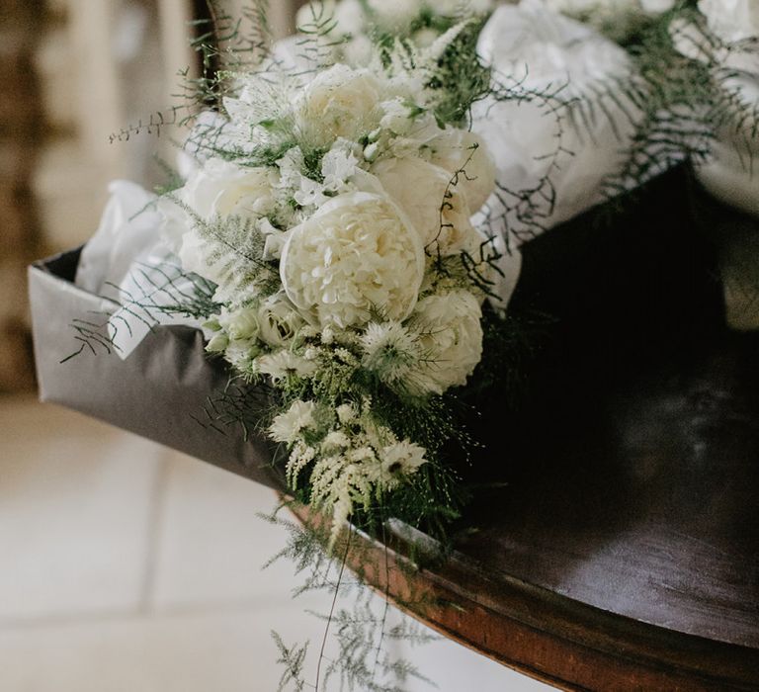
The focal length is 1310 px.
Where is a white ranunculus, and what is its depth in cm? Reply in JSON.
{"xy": [353, 262], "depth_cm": 81.0}
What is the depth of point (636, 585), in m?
0.839
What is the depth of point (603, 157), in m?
1.084
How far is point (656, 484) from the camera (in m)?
0.925
